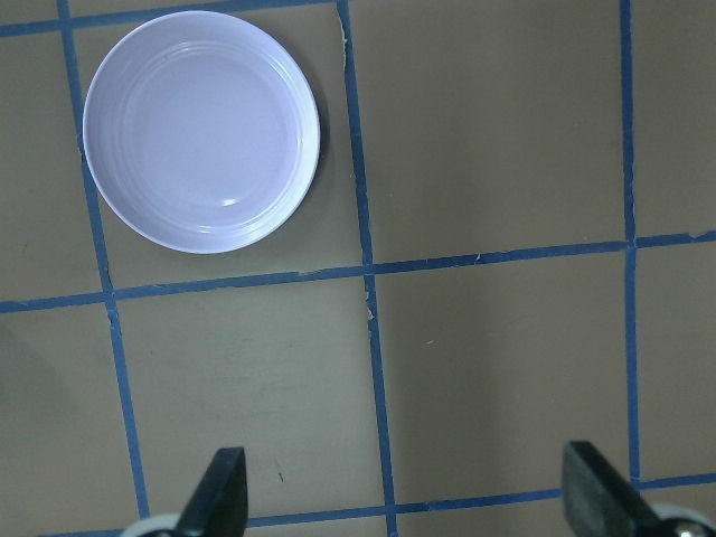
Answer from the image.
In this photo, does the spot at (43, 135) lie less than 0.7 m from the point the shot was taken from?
yes
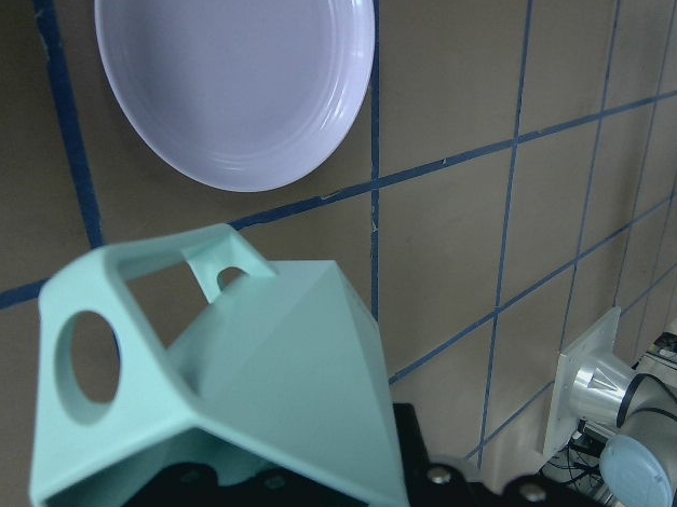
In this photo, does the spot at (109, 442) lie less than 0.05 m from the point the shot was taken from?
no
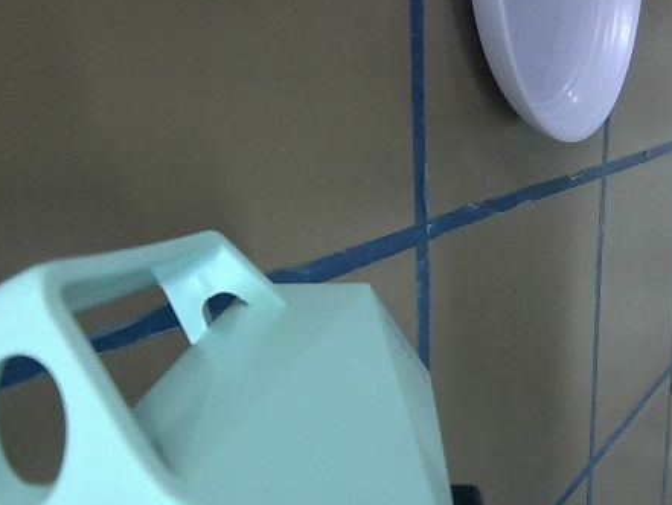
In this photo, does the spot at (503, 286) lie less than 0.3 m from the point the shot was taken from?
no
